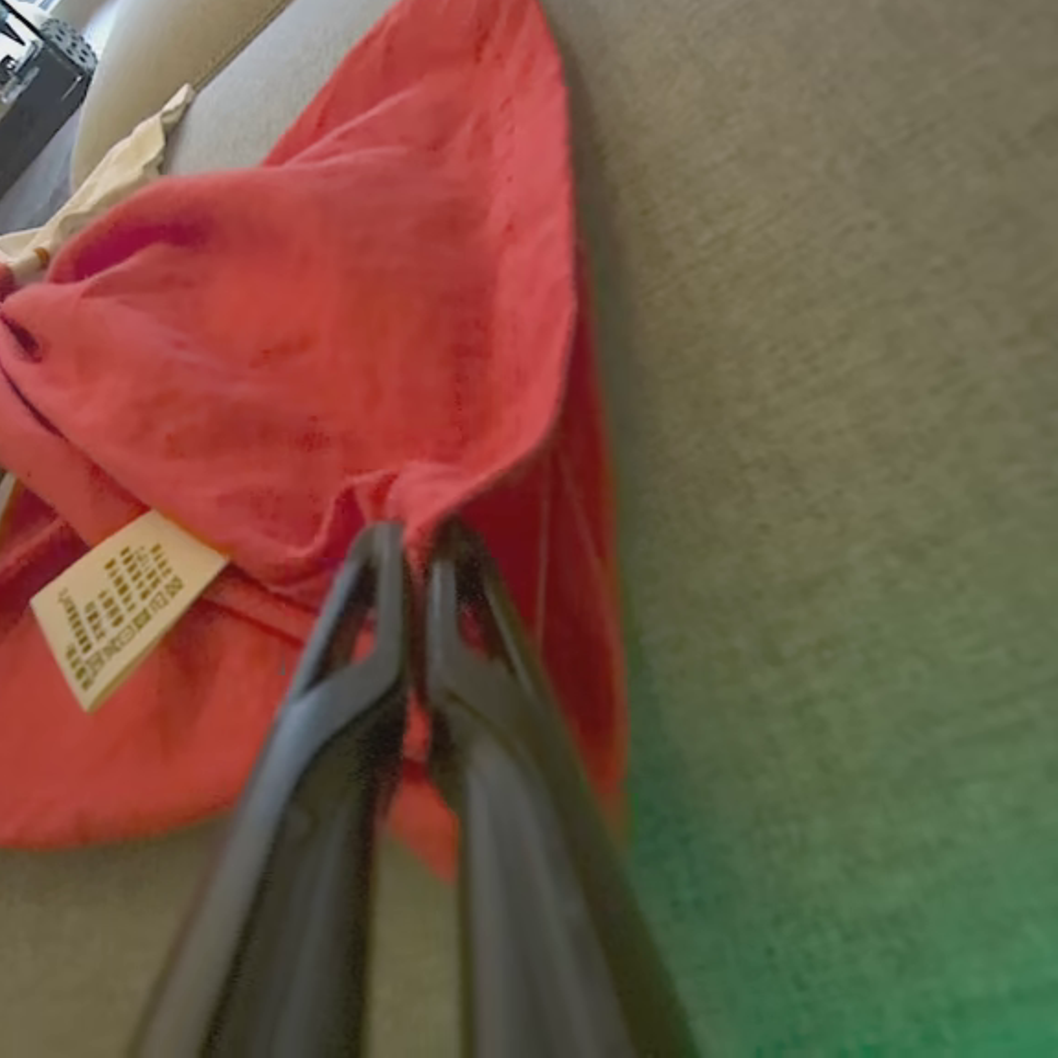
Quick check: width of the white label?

2.7 cm

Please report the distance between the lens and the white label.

13.7 cm

